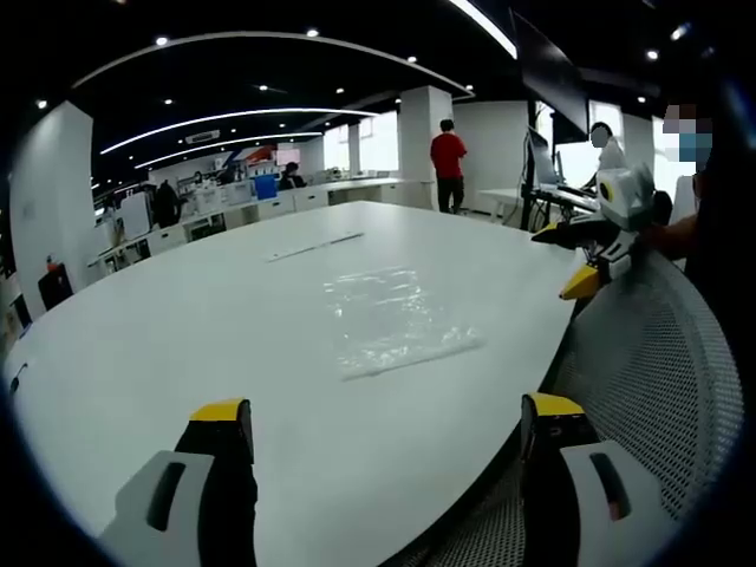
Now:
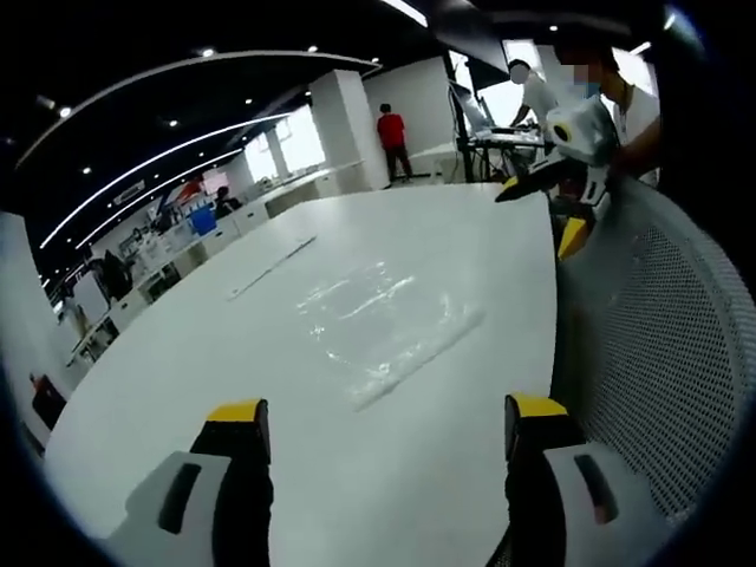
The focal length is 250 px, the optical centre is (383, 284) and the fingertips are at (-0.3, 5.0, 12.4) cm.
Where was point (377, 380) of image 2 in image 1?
[371, 364]
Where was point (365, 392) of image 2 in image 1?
[358, 369]
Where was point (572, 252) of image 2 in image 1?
[578, 297]
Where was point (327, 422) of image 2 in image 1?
[315, 384]
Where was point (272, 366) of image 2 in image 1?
[285, 327]
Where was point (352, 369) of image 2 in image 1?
[354, 348]
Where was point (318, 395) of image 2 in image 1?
[316, 360]
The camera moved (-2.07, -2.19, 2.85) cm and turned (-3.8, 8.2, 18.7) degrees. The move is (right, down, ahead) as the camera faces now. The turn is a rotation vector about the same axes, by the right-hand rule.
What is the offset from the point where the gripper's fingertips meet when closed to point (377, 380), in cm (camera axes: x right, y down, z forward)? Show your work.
Match in image 1: (371, 364)
Lens distortion: too large to triangulate
Depth ≈ 24.3 cm
Right of the camera ≈ -0.7 cm
Down from the camera ≈ 9.9 cm
From the fingertips = (right, down, depth) − fingertips = (-0.7, 9.9, 24.3) − (-0.3, 5.0, 12.4) = (-0.4, 4.9, 11.9) cm
Would closing now pinch that exact spot? no
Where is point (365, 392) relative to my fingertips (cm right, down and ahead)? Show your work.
Match in image 1: (358, 369)
Lens distortion: too large to triangulate
Depth ≈ 23.3 cm
Right of the camera ≈ -1.8 cm
Down from the camera ≈ 10.9 cm
From the fingertips = (right, down, depth) − fingertips = (-1.8, 10.9, 23.3) − (-0.3, 5.0, 12.4) = (-1.5, 5.9, 10.9) cm
Would closing now pinch that exact spot? no
